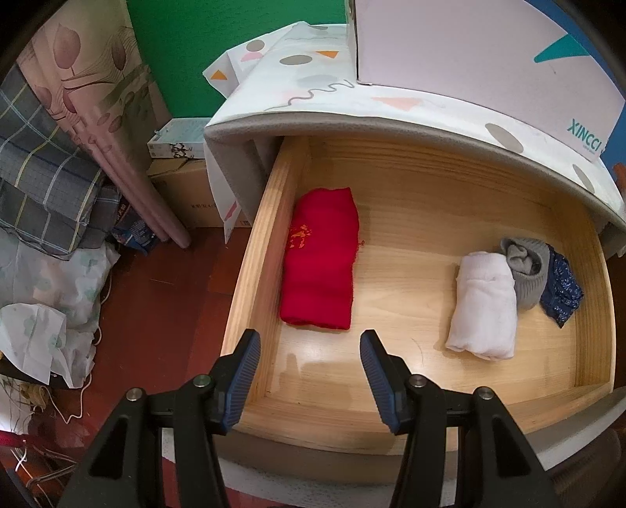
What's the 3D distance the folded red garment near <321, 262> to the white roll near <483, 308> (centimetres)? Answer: 14.5 centimetres
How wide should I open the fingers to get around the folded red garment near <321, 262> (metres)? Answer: 0.060 metres
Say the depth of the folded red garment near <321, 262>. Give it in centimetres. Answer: 19.4 centimetres
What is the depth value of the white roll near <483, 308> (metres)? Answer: 0.160 metres
